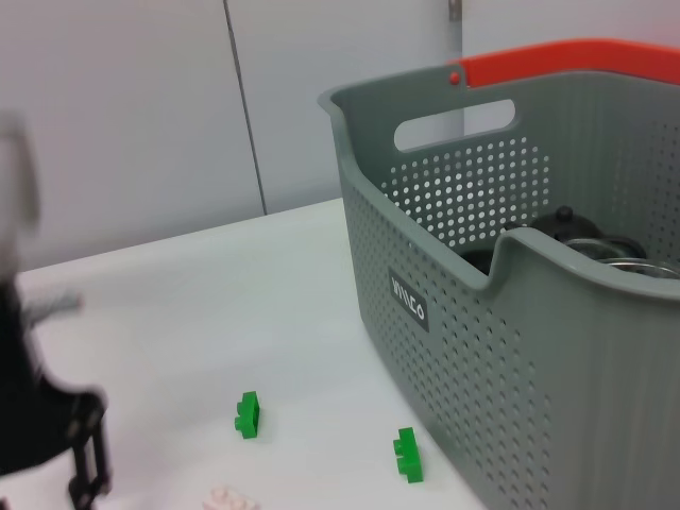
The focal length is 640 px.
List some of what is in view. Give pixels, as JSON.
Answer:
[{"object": "pale block", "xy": [228, 497]}]

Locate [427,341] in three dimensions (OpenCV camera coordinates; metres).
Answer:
(0.046, 0.047, 0.364)

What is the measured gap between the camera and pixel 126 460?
0.43m

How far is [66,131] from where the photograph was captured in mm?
687

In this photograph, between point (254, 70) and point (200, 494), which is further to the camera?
point (254, 70)

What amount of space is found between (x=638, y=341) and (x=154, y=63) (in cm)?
60.6

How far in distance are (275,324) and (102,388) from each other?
0.479 ft

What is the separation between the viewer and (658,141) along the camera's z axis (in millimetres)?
502

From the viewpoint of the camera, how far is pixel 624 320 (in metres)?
0.21

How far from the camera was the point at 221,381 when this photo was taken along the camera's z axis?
497 mm

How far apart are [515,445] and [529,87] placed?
337 mm

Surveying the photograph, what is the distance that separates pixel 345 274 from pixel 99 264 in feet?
0.92

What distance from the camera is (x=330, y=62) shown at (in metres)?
0.74

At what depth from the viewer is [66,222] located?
72.6 centimetres

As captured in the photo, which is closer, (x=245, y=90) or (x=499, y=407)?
(x=499, y=407)

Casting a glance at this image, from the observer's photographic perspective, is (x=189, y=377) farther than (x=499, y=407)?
Yes

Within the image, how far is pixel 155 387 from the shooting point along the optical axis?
501 millimetres

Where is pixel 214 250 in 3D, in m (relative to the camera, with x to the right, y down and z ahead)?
(-0.144, -0.009, 0.700)
